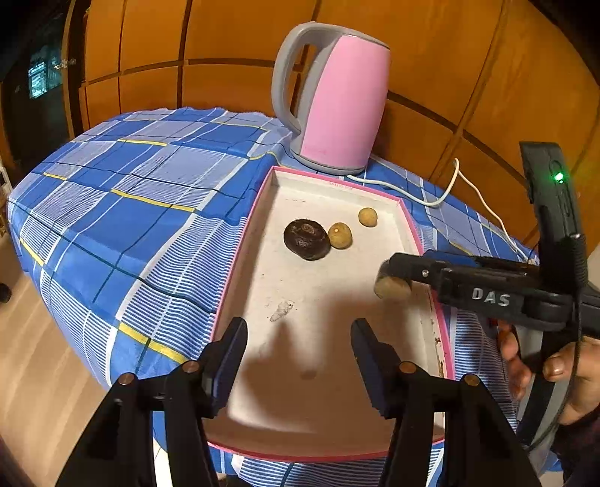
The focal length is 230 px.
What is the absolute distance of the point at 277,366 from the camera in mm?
154

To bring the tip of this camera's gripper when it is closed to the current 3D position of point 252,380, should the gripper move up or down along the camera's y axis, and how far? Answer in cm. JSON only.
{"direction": "down", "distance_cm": 4.9}

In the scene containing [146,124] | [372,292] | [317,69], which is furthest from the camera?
[146,124]

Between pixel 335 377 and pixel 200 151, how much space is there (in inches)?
15.16

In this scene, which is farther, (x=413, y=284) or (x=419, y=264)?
(x=413, y=284)

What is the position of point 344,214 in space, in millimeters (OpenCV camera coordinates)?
(59, -59, 285)

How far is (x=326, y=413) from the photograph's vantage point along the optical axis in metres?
0.137

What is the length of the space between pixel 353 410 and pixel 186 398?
0.431 ft

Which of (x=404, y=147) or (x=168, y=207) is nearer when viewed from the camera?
(x=168, y=207)

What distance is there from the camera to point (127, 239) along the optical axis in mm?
197

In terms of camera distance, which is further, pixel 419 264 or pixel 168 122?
pixel 168 122

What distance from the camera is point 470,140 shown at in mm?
361

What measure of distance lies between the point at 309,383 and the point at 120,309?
0.541 feet

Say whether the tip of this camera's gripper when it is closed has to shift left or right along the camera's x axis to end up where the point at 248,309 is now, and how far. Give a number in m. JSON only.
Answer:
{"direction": "left", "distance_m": 0.040}

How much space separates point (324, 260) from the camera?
0.228 meters

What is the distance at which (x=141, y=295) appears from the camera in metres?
0.163

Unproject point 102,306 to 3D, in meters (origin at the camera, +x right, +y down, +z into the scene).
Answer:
(-0.174, 0.040, 0.146)

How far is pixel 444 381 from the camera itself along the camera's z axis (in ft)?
0.216

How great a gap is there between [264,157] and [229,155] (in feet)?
0.217

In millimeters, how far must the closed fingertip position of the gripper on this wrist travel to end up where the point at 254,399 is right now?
67

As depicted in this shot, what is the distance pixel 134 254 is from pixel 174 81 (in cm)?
63.5

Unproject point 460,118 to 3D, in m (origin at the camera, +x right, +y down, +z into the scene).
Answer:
(0.354, -0.312, 0.336)

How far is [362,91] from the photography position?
0.250 metres

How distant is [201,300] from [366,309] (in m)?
0.143

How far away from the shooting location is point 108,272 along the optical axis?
16.7 centimetres

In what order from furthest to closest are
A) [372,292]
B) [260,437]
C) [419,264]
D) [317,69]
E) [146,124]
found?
[146,124] > [317,69] > [372,292] > [419,264] > [260,437]

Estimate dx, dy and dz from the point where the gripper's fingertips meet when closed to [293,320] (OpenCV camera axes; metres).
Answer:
(-0.004, 0.013, 0.050)
